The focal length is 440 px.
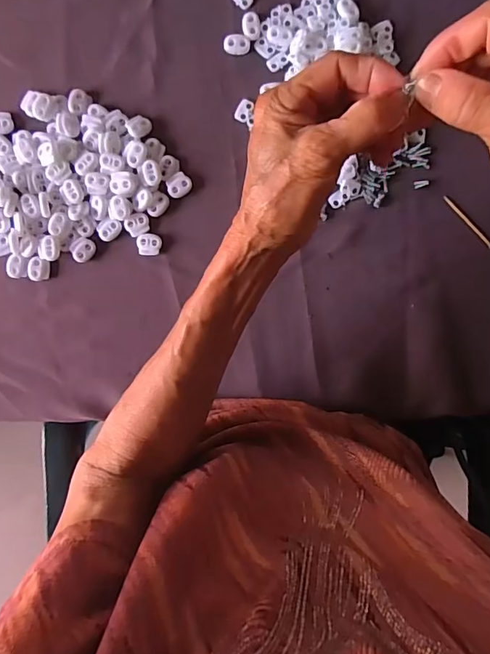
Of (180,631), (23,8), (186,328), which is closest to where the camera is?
(180,631)

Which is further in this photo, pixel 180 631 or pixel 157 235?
pixel 157 235

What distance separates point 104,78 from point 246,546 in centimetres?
39.5

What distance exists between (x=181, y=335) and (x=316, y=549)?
0.488 ft

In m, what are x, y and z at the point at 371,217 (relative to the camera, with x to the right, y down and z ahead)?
(0.113, -0.098, 0.399)

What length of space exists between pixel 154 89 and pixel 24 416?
1.055 feet

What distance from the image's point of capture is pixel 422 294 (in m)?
0.402

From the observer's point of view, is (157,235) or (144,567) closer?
(144,567)

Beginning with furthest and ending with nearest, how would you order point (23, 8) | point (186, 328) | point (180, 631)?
point (23, 8) → point (186, 328) → point (180, 631)

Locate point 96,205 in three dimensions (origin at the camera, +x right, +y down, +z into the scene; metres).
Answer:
(-0.133, -0.109, 0.391)

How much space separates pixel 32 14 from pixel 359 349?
0.416m

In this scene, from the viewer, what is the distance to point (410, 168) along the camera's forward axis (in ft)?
1.291

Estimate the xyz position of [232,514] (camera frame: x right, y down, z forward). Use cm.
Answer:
(-0.8, 11.6, 27.7)

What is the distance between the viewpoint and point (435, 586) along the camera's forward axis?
25.1cm

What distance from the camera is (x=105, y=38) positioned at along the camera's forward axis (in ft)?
1.266

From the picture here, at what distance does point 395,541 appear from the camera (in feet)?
0.930

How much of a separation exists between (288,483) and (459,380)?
0.630 ft

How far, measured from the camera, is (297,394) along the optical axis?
1.349 feet

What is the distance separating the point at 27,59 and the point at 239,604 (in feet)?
1.487

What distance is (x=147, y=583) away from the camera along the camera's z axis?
0.673ft

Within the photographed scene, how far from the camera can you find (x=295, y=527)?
11.52 inches

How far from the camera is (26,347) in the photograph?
40.9 cm

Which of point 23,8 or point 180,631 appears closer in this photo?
point 180,631
